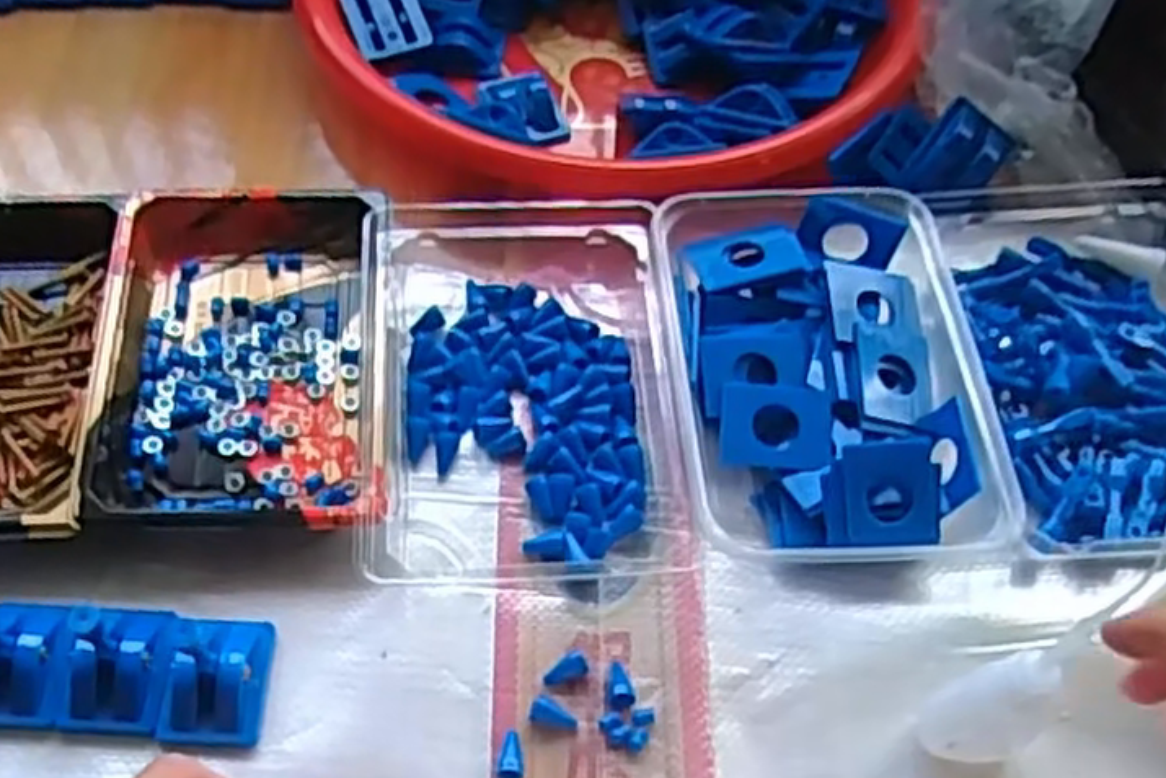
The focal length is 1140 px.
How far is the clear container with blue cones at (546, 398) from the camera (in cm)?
44.8
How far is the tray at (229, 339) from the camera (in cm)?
45.0
